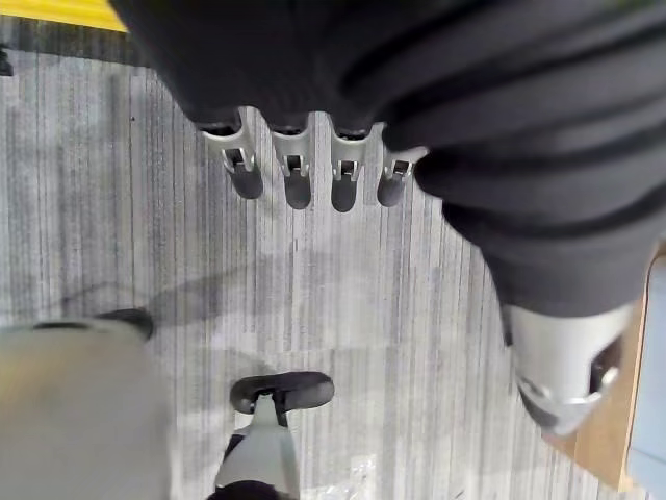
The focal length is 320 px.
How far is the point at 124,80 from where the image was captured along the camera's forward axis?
1.671 ft

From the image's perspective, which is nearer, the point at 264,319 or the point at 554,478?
the point at 264,319

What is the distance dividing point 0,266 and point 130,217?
198 millimetres

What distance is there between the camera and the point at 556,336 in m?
0.067

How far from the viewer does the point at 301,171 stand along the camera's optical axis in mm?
164

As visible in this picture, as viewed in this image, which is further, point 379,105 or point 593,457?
point 593,457

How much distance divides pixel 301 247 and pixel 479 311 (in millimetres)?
400

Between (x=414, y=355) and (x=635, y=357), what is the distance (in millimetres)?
425

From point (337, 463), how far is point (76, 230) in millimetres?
614

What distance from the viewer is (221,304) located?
0.567m

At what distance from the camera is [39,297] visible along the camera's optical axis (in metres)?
0.506

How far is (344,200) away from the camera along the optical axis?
196mm

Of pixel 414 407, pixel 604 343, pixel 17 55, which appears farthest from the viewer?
pixel 414 407

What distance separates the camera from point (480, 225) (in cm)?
6.4

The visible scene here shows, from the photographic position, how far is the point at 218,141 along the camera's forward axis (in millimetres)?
125

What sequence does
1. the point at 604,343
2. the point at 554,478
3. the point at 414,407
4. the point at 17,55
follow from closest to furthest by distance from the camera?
1. the point at 604,343
2. the point at 17,55
3. the point at 414,407
4. the point at 554,478

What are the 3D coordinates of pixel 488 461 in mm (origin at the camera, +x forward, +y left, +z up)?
(738, -334, -436)

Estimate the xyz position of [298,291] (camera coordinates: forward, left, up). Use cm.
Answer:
(59.4, 7.7, -4.1)

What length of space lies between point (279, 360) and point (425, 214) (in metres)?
0.392

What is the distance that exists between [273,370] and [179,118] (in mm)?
455

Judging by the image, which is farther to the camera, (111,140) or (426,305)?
(426,305)

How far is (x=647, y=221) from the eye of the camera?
0.161 feet

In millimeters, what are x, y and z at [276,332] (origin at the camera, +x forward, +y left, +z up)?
(592, 116, -117)
